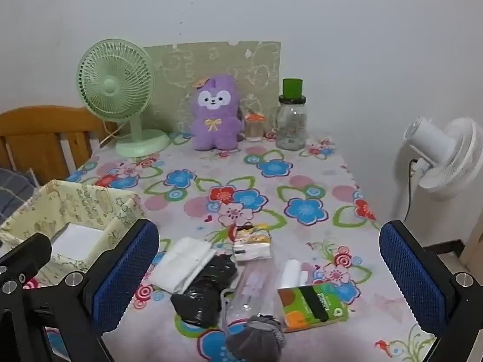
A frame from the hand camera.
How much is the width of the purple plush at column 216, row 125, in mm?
124 millimeters
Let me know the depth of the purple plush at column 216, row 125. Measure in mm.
693 millimeters
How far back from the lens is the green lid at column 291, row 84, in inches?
25.9 inches
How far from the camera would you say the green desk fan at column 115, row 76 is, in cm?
54.1 centimeters
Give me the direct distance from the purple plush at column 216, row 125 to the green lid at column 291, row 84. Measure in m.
0.221 meters
